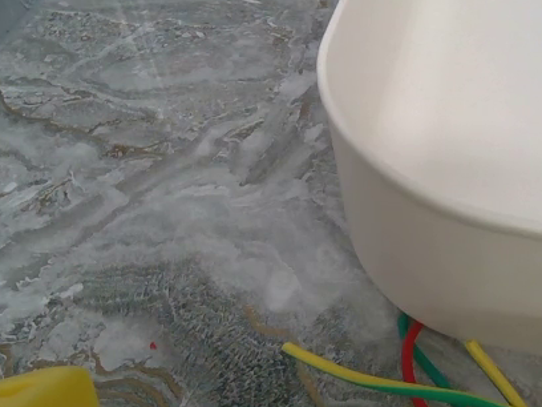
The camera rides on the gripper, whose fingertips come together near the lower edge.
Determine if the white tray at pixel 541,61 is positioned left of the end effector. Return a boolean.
False
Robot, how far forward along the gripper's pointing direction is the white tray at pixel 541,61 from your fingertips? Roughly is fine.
Roughly 18 cm.
